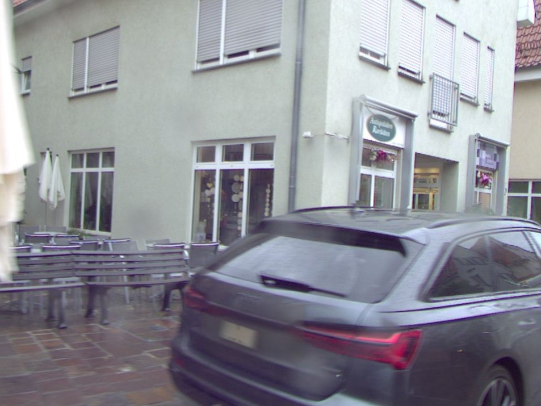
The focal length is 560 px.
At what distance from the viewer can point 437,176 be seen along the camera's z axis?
1330 centimetres

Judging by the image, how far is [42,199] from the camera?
1408cm

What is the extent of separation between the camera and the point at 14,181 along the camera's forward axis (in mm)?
2312

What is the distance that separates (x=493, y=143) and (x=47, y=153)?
452 inches

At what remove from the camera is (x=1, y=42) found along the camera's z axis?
2.25 m

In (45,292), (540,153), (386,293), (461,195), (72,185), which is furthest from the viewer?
(540,153)

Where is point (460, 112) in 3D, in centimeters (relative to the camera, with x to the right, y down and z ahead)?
(420, -195, 1320)

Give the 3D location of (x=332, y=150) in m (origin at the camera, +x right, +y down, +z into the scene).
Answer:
(1.00, -0.82, 9.38)

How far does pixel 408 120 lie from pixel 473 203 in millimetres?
4461

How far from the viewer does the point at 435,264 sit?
3.17 m

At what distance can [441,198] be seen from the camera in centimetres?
1325

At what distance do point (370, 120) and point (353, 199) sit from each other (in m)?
1.56

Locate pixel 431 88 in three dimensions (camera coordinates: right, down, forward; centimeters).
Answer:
(332, -231, 1223)

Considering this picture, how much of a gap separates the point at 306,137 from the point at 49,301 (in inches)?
197

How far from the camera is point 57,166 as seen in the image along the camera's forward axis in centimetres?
1440

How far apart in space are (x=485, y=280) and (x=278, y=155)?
254 inches

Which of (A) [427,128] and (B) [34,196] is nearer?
(A) [427,128]

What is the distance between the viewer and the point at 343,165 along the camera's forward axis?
9.61 meters

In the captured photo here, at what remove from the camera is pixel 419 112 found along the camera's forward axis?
11.8 m

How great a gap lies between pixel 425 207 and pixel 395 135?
10.0 ft

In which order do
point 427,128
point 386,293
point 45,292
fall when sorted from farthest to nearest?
point 427,128
point 45,292
point 386,293

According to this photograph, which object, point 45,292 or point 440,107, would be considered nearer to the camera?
point 45,292

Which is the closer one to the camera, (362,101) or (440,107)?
(362,101)
